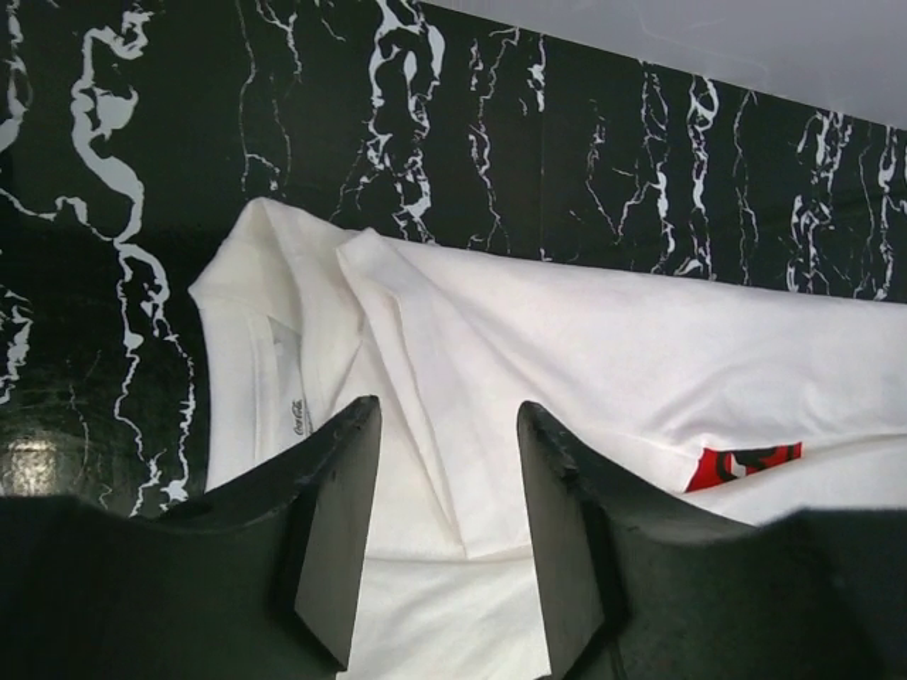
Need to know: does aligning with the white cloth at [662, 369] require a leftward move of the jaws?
No.
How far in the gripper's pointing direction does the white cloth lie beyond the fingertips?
About 13.6 cm.
